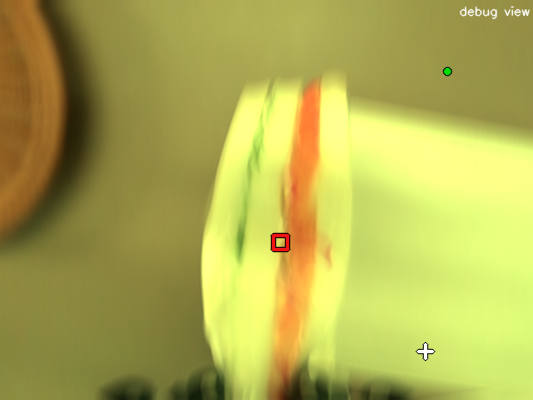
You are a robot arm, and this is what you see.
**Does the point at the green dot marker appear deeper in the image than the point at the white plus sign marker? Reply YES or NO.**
NO

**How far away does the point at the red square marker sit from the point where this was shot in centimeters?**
approximately 13.5 cm

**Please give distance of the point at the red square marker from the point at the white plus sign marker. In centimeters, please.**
approximately 35.9 cm

